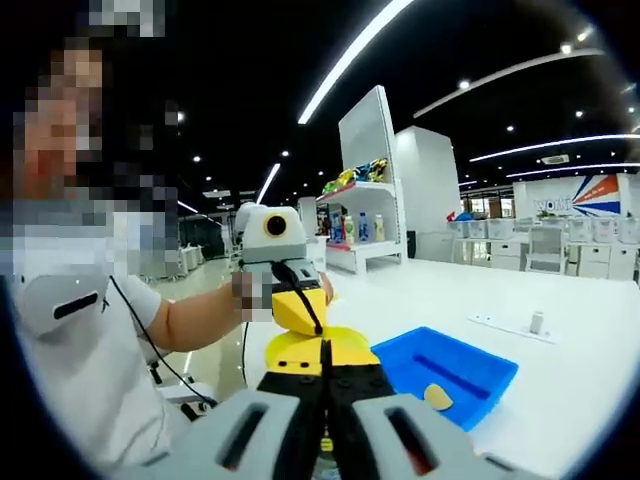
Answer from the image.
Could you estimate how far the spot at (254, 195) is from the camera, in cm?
approximately 582 centimetres

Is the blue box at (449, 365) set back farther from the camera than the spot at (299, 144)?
no

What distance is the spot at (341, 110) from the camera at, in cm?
approximately 284 centimetres

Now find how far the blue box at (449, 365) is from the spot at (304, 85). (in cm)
approximately 293 centimetres

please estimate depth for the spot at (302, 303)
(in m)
approximately 0.17 metres

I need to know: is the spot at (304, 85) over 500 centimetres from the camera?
no

